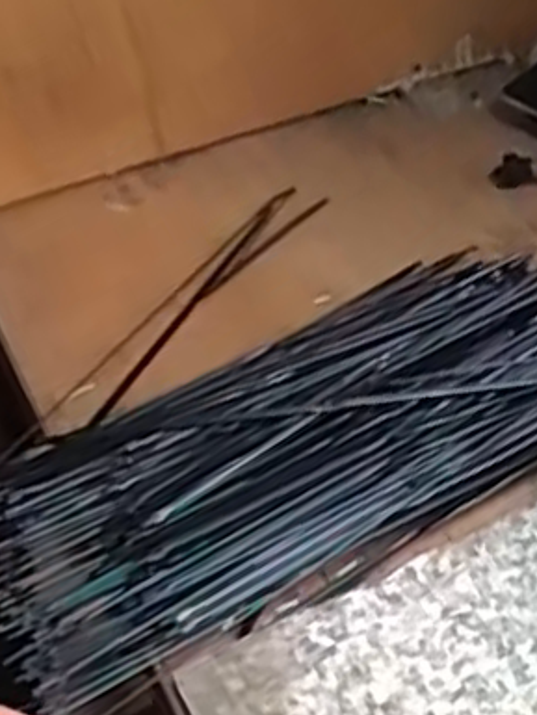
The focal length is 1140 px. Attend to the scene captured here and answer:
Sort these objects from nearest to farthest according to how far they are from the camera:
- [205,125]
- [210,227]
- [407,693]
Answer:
[407,693]
[210,227]
[205,125]

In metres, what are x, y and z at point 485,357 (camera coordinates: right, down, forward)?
(0.103, 0.000, 0.533)

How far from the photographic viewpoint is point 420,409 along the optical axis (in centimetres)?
50.4

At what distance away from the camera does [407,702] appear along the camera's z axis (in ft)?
1.34

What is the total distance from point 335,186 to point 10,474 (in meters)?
0.29

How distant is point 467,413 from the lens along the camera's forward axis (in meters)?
0.50

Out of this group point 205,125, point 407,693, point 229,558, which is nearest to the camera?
point 407,693

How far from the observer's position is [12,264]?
0.65 metres

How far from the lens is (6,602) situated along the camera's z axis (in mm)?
455

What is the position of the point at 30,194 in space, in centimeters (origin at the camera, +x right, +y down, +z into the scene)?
(-14.6, -10.1, 71.5)

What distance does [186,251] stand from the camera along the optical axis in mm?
652

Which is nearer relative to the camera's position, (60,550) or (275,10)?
(60,550)

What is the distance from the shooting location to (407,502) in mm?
483

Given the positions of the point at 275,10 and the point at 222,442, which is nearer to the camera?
the point at 222,442

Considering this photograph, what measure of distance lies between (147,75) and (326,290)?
0.626 ft

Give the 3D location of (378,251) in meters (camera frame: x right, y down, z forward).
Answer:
(0.064, -0.061, 0.654)

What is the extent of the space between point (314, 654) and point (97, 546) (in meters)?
0.10

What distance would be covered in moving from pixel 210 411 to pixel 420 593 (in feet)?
0.44

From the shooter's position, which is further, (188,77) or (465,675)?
(188,77)

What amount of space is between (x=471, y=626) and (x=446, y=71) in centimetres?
47.4

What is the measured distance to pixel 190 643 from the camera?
1.461ft

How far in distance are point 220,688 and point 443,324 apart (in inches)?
8.25

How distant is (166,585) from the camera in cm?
45.0
